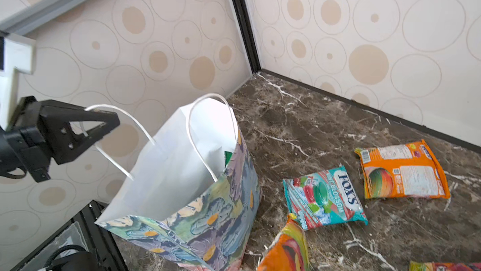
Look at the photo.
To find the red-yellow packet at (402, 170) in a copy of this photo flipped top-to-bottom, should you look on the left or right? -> Right.
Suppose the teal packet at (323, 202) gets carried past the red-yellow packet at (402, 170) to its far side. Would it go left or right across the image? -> Right.
